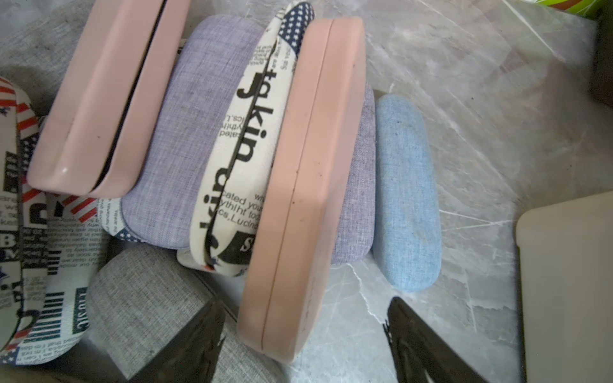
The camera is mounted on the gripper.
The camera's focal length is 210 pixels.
Prompt: To aim at the tan case located at (288, 272), where should the TCP go, across and up or down in centimetres? No need to be exact. Answer in JSON. Count right and up as positive.
Response: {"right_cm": -1, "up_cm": 2}

